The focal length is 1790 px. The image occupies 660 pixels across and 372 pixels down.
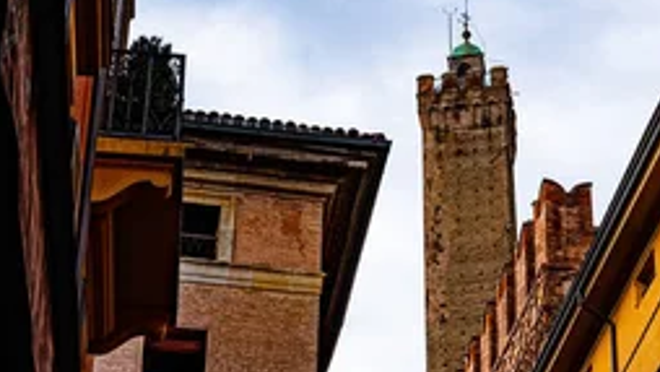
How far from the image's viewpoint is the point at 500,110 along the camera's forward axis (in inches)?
2645

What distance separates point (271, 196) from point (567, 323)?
4747 mm

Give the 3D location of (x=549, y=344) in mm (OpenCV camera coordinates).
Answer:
(2892, 2087, 23520)

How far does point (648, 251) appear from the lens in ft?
67.8

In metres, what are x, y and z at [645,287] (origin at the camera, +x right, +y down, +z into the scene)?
(3.66, 1.18, 20.71)

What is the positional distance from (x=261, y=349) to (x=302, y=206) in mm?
2294

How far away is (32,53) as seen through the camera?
7.07m

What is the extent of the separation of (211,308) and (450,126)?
4390 centimetres

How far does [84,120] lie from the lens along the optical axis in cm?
1133

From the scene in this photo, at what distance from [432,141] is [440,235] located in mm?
4651

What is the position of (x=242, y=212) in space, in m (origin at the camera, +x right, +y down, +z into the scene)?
(-1.20, 0.36, 24.89)

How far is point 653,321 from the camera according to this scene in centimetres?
2000

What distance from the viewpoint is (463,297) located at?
6184cm

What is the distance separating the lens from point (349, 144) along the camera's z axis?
82.1 feet

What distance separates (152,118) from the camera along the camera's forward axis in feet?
42.4

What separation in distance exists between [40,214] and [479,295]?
5374 centimetres

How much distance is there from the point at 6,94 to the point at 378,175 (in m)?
21.5

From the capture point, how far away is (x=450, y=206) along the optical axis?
213ft
